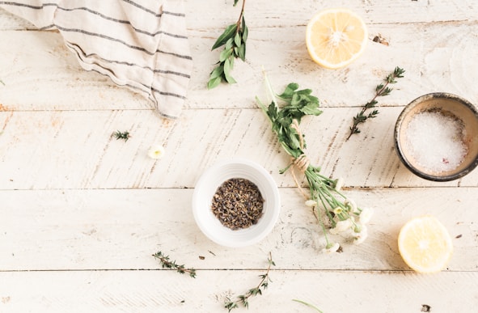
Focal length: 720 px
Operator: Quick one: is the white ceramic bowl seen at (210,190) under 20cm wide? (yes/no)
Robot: Yes.
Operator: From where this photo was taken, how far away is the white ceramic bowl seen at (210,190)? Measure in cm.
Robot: The white ceramic bowl seen at (210,190) appears at a camera distance of 74.7cm.
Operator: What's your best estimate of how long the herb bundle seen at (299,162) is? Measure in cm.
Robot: The span of the herb bundle seen at (299,162) along its longest direction is 19.4cm.
